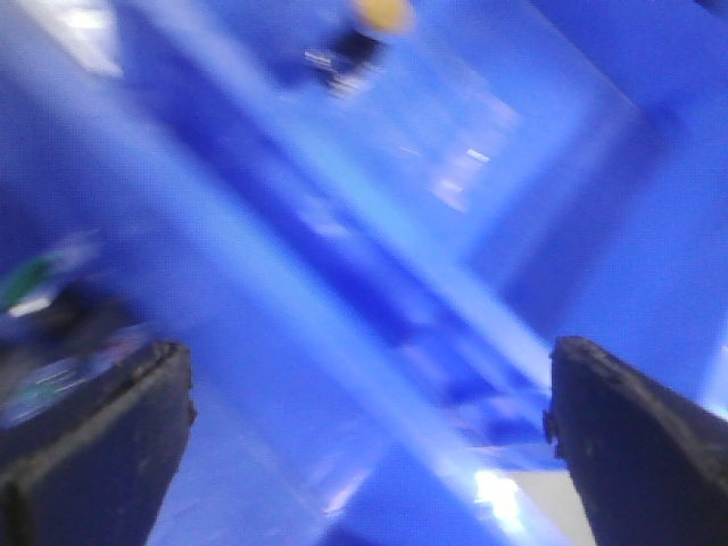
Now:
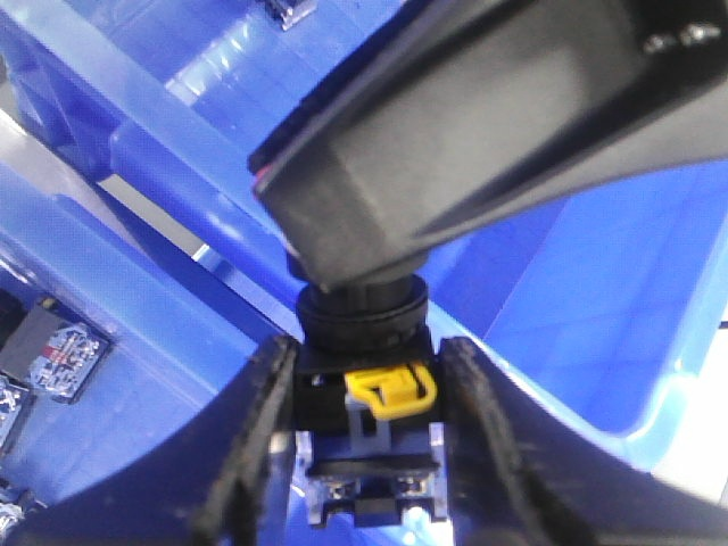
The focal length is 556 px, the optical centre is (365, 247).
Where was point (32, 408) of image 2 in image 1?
hidden
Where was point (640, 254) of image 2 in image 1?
[668, 315]
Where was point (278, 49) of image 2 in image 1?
[338, 116]
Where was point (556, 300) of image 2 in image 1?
hidden
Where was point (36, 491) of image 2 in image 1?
hidden
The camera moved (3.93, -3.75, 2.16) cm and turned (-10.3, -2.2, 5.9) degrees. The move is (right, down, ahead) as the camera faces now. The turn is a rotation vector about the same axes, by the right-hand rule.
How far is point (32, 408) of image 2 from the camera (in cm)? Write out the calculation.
Same point in image 1: hidden, so can't triangulate
Estimated depth ≈ 27.4 cm
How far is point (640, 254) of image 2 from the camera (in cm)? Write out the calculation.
Same point in image 1: (668, 315)
Lens distortion: small
With the camera's turn undone = (668, 315) rotated by (10.3, 2.2, -5.9) degrees = (696, 182)
Parallax in y = 182 - 254 = -72 px
Pixels from centre = 182 - 247 = -65 px
Depth = (focal length · move down - pixels from centre · move ahead) / parallax = (556 · (-3.75) - (-65) · 2.16) / (-72) = (-2085 - (-140.4)) / (-72) = -1944.6 / (-72) = 27.0 cm
